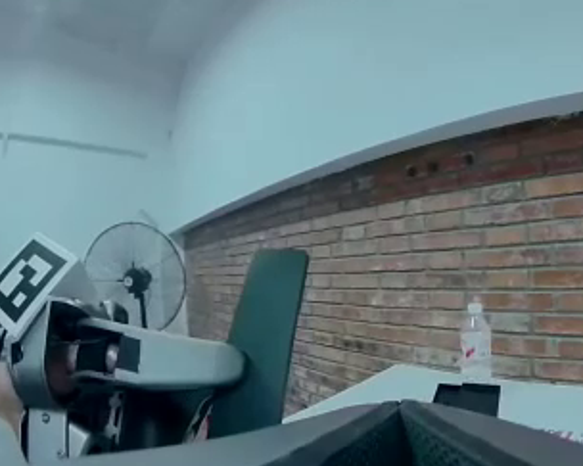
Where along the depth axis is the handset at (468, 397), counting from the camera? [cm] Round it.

38

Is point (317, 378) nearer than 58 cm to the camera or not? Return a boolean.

false

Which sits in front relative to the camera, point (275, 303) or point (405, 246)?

point (275, 303)

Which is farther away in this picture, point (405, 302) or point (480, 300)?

point (405, 302)

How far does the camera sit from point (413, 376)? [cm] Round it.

72

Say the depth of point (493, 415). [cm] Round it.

32

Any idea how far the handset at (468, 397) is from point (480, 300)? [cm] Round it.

36

